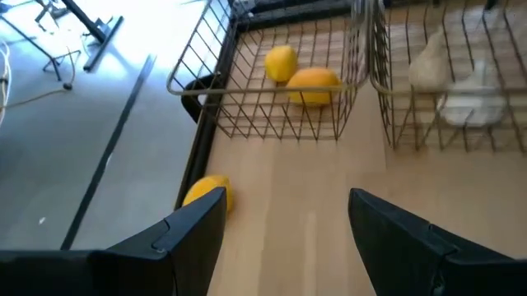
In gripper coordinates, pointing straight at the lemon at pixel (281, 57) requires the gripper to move up.
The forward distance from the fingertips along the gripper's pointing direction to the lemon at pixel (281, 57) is 33 cm.
